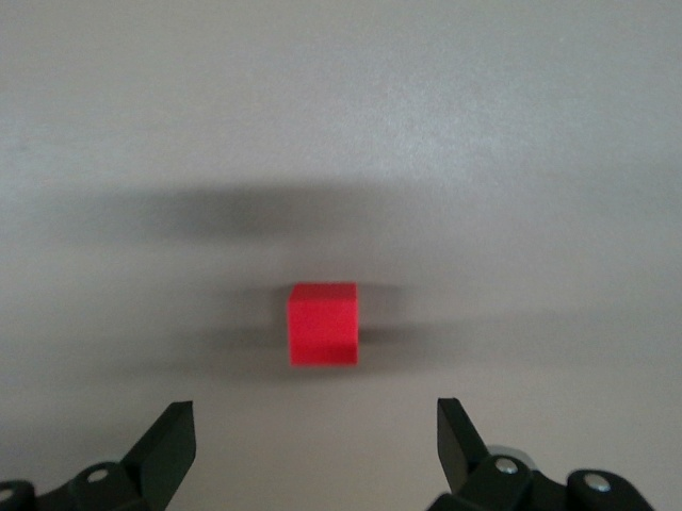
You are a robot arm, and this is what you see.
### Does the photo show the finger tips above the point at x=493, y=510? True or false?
true

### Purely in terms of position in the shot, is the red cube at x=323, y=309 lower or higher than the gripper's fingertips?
higher

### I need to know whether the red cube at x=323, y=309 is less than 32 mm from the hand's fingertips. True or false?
false

